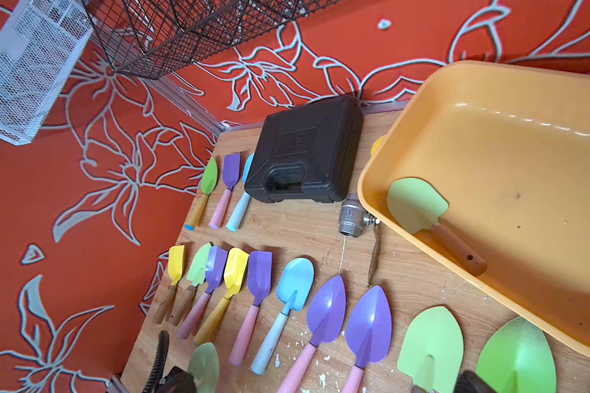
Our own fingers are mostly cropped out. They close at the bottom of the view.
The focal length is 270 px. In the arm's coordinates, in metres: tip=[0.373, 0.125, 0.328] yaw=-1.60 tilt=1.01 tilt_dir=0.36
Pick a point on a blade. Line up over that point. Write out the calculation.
Blade: pixel (329, 302)
Spot straight below the gripper: (456, 376)
Gap right in the picture ≈ -0.175 m
Gap up in the picture ≈ 0.100 m
Picture right, in the arm's axes = (cos(yaw), sin(yaw)) = (cos(-1.60), sin(-1.60)) = (-0.029, -1.000)
Picture up, in the arm's axes = (-sin(yaw), cos(yaw)) = (1.000, -0.029)
Move = gap right · picture right + gap up · picture up = -0.175 · (-0.029, -1.000) + 0.100 · (1.000, -0.029) = (0.105, 0.172) m
New position = tip + move = (0.373, 0.125) + (0.105, 0.172) = (0.478, 0.297) m
Distance to move = √(0.105² + 0.172²) = 0.202 m
Lined up already (within 0.02 m)? 0.202 ≥ 0.02, so no
